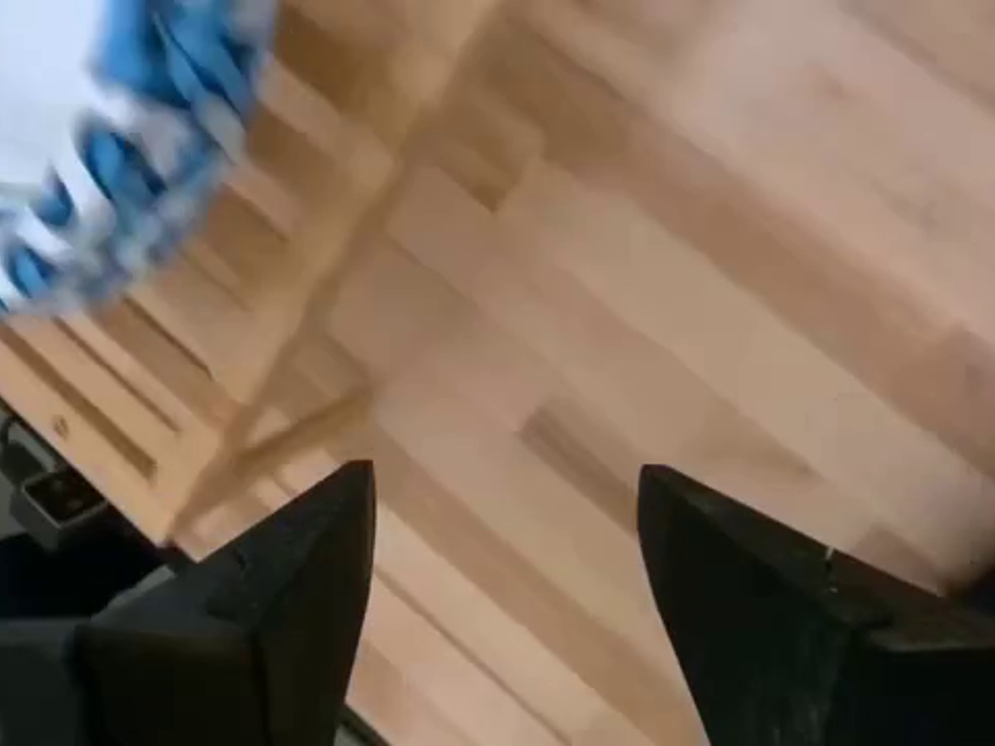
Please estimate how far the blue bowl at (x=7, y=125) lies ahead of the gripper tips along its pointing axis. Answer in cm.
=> 12.7 centimeters.
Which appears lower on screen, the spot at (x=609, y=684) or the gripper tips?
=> The spot at (x=609, y=684).
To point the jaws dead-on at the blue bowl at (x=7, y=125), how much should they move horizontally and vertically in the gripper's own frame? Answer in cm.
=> 14.9 centimeters to the left, 5.6 centimeters up.
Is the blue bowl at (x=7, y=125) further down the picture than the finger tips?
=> No.
